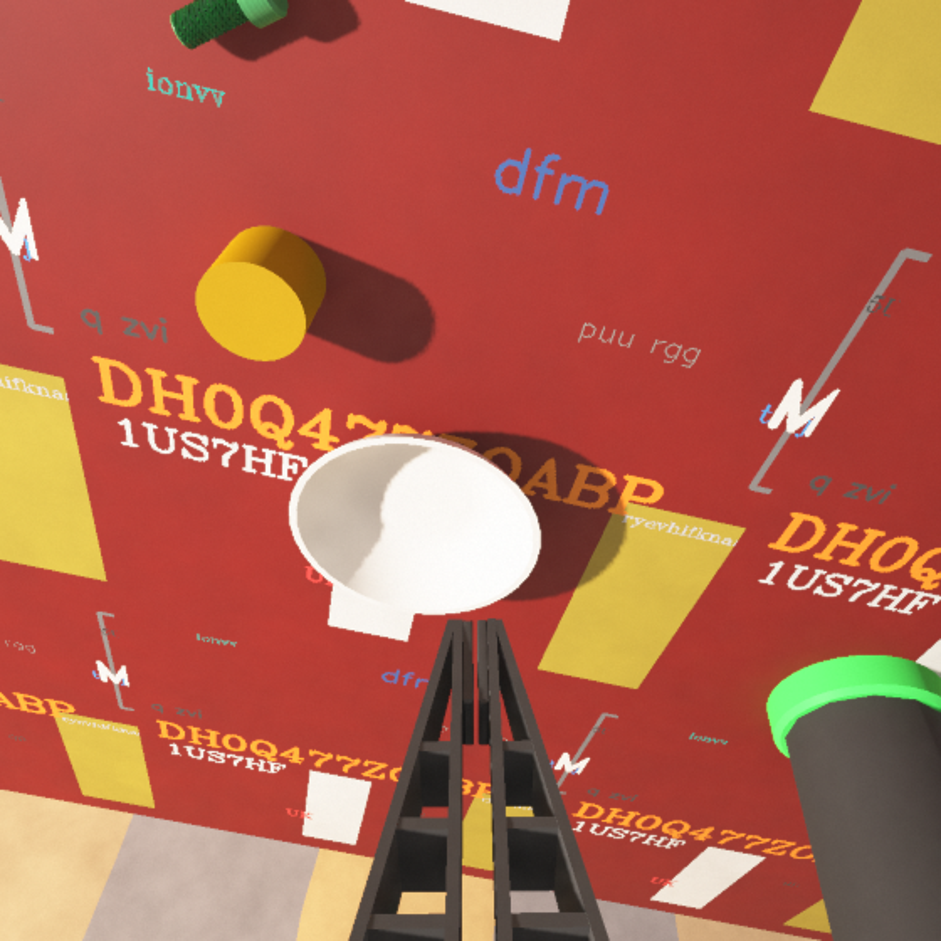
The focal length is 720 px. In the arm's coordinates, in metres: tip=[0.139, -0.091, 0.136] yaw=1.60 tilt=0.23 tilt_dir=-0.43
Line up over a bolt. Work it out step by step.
Bolt: at (222, 17)
Spot straight below the gripper: (517, 261)
Gap right in the image ~ -0.082 m
Gap up in the image ~ 0.073 m
Image right, in the arm's axes = (cos(yaw), sin(yaw)) = (cos(1.60), sin(1.60)) = (-0.029, 1.000)
Image up, in the arm's axes = (-sin(yaw), cos(yaw)) = (-1.000, -0.029)
Move = gap right * image right + gap up * image up = -0.082 * (-0.029, 1.000) + 0.073 * (-1.000, -0.029) = (-0.071, -0.084) m
Target = tip + move = (0.139, -0.091) + (-0.071, -0.084) = (0.068, -0.175) m
Length of the move = sqrt((-0.071)**2 + (-0.084)**2) = 0.110 m
Lined up already (within 0.02 m)? 0.110 >= 0.02, so no
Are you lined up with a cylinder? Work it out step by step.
Cylinder: at (261, 293)
Spot straight below the gripper: (517, 261)
Gap right in the image ~ -0.081 m
Gap up in the image ~ -0.001 m
Image right, in the arm's axes = (cos(yaw), sin(yaw)) = (cos(1.60), sin(1.60)) = (-0.029, 1.000)
Image up, in the arm's axes = (-sin(yaw), cos(yaw)) = (-1.000, -0.029)
Move = gap right * image right + gap up * image up = -0.081 * (-0.029, 1.000) + (-0.001) * (-1.000, -0.029) = (0.003, -0.081) m
Target = tip + move = (0.139, -0.091) + (0.003, -0.081) = (0.142, -0.172) m
Length of the move = sqrt(0.003**2 + (-0.081)**2) = 0.081 m
Lined up (within 0.02 m)? 0.081 >= 0.02, so no
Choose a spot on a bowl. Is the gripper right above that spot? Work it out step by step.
Bowl: at (415, 525)
Spot straight below the gripper: (517, 261)
Gap right in the image ~ -0.042 m
Gap up in the image ~ -0.129 m
Image right, in the arm's axes = (cos(yaw), sin(yaw)) = (cos(1.60), sin(1.60)) = (-0.029, 1.000)
Image up, in the arm's axes = (-sin(yaw), cos(yaw)) = (-1.000, -0.029)
Move = gap right * image right + gap up * image up = -0.042 * (-0.029, 1.000) + (-0.129) * (-1.000, -0.029) = (0.130, -0.038) m
Target = tip + move = (0.139, -0.091) + (0.130, -0.038) = (0.269, -0.129) m
Length of the move = sqrt(0.130**2 + (-0.038)**2) = 0.135 m
Lined up (within 0.02 m)? 0.135 >= 0.02, so no
